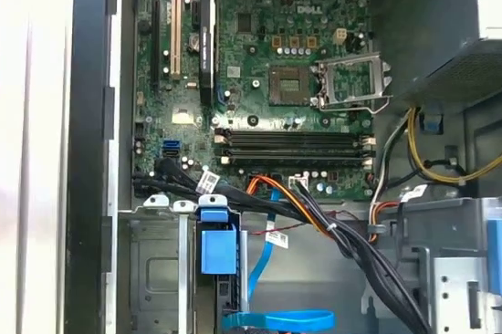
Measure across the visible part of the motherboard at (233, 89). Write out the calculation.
Real size ≈ 24.3 cm
Endpoints: (136, 86), (380, 94)
Apparent size = √((380 - 136)² + (94 - 86)²) = 244 px
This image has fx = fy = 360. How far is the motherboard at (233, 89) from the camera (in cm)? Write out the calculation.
Depth = focal length × real size / apparent size = 360 × 24.3 / 244 = 35.9 cm
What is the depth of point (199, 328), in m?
0.22
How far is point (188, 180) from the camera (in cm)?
29.9
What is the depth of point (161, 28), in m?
0.37
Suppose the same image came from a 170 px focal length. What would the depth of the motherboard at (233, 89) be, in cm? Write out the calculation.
Depth = focal length × real size / apparent size = 170 × 24.3 / 244 = 16.9 cm
